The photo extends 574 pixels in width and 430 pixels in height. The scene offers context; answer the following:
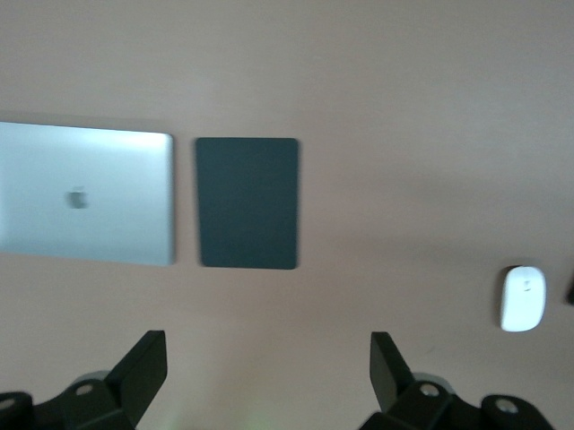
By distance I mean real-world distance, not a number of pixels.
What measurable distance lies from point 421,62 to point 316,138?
0.18 m

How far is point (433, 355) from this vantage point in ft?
1.95

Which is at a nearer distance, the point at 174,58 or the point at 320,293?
the point at 174,58

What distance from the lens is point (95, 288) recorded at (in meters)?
0.59

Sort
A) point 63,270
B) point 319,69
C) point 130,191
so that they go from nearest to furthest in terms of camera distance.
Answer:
point 319,69 → point 130,191 → point 63,270

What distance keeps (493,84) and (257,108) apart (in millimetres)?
340

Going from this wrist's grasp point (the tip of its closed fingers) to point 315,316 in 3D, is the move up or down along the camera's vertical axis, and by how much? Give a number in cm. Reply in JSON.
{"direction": "down", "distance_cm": 10.2}

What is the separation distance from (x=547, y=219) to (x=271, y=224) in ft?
1.41

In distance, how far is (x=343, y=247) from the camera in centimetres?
55.5

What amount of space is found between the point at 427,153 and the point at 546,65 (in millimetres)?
197

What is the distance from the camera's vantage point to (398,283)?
56.6 cm

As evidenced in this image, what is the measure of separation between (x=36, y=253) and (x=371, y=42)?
62.3cm

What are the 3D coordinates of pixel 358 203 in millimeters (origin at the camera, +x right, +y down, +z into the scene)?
(106, -23, 538)

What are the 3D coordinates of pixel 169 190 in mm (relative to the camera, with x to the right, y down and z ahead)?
(-184, -44, 534)

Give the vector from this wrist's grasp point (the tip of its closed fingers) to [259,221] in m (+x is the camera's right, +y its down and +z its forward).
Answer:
(-0.037, -0.058, 0.385)

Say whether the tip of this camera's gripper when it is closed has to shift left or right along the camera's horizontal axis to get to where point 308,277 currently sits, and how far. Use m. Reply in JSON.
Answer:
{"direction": "right", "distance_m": 0.042}

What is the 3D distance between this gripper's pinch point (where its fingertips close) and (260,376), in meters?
0.50

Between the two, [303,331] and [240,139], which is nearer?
[240,139]

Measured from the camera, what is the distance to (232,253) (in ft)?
1.85

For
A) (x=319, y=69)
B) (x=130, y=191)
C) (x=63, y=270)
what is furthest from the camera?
(x=63, y=270)

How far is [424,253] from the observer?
21.75 inches

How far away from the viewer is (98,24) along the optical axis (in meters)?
0.49

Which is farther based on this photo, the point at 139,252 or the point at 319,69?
the point at 139,252

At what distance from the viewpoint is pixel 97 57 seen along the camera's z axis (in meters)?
0.50

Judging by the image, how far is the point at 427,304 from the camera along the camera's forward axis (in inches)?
22.53

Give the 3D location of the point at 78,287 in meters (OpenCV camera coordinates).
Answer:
(-0.361, 0.117, 0.589)

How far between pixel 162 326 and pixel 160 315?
20mm
